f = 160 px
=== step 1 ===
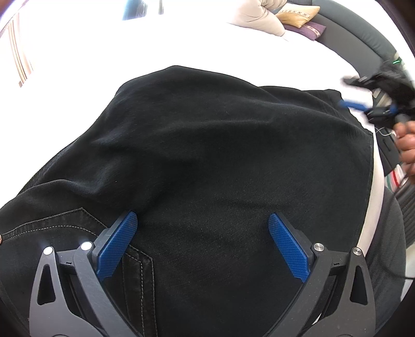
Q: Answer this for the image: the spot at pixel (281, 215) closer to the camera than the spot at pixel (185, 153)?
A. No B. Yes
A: B
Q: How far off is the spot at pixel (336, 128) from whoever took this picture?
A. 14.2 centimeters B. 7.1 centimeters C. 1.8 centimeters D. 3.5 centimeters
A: A
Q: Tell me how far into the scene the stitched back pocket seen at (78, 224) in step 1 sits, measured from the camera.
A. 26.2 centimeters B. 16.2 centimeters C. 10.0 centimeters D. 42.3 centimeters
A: C
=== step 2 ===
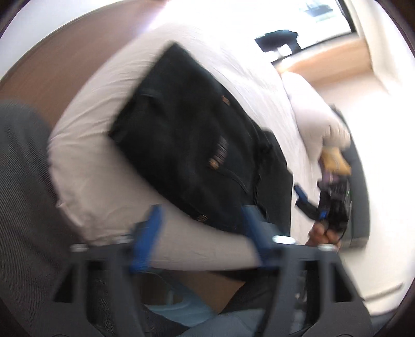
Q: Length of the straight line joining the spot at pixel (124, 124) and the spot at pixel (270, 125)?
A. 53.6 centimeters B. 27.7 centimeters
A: A
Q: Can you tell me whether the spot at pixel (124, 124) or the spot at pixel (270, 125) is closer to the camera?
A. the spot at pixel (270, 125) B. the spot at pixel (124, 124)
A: B
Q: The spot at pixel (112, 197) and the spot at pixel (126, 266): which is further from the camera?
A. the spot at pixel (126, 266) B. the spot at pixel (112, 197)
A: B
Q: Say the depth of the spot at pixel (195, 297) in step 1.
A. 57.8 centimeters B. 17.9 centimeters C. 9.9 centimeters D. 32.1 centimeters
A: C
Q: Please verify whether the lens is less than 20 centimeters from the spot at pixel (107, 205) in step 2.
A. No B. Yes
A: B
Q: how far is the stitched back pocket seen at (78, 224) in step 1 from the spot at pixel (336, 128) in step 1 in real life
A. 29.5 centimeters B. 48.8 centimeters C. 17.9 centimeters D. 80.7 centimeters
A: A
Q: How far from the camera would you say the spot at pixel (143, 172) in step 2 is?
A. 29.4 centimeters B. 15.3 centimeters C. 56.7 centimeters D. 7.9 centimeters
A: B
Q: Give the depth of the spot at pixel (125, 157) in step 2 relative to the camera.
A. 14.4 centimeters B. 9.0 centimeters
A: A
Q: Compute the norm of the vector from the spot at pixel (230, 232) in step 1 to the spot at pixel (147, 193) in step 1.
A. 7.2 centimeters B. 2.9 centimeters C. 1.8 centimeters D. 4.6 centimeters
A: A
